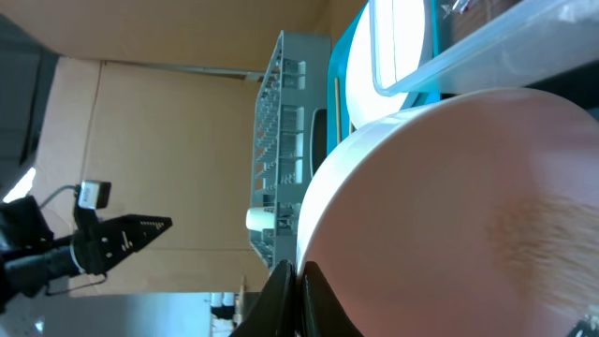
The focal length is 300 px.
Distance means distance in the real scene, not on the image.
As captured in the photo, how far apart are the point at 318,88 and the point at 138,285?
0.926 meters

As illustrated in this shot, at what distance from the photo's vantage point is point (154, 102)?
3.571ft

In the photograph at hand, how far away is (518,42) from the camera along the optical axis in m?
0.134

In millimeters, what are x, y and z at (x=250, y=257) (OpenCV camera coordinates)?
(-175, 342, 1143)

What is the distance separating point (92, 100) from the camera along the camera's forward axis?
1.035 metres

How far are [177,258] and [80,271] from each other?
2.219 ft

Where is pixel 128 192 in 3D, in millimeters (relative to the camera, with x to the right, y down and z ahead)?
(-581, 87, 1043)

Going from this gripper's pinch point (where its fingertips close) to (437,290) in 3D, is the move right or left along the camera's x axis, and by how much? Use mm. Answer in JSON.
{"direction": "right", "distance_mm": 61}

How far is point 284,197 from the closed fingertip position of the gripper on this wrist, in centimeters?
48.0

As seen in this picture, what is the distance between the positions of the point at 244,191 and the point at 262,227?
14.38 inches

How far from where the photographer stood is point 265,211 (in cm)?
79.0

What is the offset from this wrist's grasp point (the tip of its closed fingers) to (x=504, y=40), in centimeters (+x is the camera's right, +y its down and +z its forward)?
(9.1, -9.0, 3.8)

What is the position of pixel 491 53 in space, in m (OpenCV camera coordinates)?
(0.094, -0.054, 0.144)

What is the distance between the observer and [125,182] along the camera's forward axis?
1.042m

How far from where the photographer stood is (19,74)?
8.807ft

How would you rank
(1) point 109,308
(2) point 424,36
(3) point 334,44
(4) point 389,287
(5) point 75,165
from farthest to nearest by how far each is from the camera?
(1) point 109,308 > (5) point 75,165 > (3) point 334,44 > (2) point 424,36 > (4) point 389,287

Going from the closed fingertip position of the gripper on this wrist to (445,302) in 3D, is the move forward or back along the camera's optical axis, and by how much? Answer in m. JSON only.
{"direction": "forward", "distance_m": 0.035}

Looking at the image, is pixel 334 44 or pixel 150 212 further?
pixel 150 212

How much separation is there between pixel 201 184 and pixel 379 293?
41.52 inches

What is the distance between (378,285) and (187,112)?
1.111 metres

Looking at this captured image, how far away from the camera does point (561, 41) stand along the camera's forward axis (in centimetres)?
13.1

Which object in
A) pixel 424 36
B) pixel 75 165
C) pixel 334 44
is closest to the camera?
pixel 424 36

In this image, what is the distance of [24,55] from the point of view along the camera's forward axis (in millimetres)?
2703

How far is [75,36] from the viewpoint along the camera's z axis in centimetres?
86.3

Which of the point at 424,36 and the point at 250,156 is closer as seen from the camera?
the point at 424,36

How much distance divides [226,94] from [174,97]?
0.623 ft
